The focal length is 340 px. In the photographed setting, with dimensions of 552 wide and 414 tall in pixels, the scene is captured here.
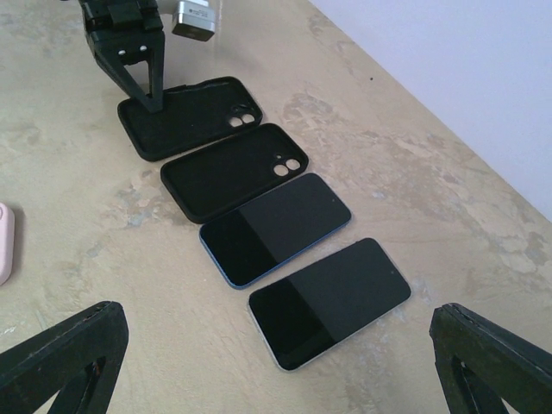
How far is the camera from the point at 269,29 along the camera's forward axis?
20.64 inches

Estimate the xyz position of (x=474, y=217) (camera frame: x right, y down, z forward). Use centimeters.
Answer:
(23.6, 1.5, 39.9)

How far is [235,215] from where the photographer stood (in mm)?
327

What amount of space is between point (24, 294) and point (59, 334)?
24.2cm

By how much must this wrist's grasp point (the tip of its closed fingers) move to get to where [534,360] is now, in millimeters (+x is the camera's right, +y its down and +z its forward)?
(47, -5, -34)

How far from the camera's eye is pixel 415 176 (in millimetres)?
415

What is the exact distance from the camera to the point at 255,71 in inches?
18.19

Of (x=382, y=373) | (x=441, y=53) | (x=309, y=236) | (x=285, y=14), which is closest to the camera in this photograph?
(x=382, y=373)

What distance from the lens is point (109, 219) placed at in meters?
0.30

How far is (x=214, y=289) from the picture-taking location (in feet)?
0.95

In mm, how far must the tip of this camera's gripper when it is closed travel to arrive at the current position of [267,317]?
196

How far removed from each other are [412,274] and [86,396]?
319mm

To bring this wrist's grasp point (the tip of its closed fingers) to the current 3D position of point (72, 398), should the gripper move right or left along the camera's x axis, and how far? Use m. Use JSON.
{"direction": "left", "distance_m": 0.049}

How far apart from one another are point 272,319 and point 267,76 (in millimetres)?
326

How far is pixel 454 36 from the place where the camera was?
0.43 metres

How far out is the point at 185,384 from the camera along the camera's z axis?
24.9 cm

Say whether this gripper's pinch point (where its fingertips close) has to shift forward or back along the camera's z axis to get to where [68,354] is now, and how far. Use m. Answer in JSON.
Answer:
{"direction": "back", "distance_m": 0.025}

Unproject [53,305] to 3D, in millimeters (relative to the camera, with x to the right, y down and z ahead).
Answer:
(-172, 78, 258)

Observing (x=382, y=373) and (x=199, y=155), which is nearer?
(x=382, y=373)

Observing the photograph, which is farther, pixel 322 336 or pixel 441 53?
pixel 441 53

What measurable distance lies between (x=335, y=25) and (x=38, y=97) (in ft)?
1.50

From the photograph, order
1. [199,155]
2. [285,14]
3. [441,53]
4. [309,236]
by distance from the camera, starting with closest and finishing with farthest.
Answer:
[309,236], [199,155], [441,53], [285,14]

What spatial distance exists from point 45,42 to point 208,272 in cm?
36.0

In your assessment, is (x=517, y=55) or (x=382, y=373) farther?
(x=517, y=55)

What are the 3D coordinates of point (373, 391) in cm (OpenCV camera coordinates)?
(7.9, 15.1, 27.2)

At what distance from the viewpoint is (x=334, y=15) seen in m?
0.57

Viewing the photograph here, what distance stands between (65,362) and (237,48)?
0.48 meters
